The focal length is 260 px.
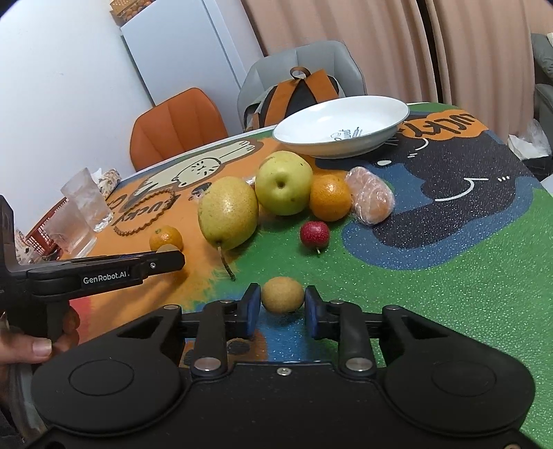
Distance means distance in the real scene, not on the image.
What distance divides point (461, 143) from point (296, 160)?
230 millimetres

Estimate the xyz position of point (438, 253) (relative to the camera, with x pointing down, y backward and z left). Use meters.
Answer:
(0.019, -0.169, -0.117)

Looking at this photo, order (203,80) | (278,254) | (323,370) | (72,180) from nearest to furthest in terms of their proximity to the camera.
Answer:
(323,370) → (278,254) → (72,180) → (203,80)

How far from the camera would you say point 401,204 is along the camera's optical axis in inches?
8.77

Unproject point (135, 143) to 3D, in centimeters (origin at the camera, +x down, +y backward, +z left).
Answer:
(-39.7, -101.3, 68.8)

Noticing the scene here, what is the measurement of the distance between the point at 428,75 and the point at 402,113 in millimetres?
1271

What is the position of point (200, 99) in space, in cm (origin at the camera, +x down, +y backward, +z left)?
(-57.5, -100.5, 36.7)

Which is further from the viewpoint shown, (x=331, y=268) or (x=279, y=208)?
(x=279, y=208)

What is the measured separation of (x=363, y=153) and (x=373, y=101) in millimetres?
144

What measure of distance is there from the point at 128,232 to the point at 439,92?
167.4 centimetres

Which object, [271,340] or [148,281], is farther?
[148,281]

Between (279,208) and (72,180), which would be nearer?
(279,208)

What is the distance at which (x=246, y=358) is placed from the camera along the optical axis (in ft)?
0.519

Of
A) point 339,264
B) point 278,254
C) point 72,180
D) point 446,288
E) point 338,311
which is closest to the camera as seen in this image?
point 338,311

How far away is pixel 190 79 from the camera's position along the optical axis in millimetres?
1016

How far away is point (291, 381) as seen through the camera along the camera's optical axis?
0.173ft

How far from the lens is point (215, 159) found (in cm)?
48.5

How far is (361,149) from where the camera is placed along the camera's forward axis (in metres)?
0.289

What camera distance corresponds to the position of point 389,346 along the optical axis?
7.5cm

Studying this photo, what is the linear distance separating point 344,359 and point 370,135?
0.261 m

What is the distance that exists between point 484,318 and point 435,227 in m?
0.090

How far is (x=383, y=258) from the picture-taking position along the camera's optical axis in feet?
0.609

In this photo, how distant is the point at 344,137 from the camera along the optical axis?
357 mm
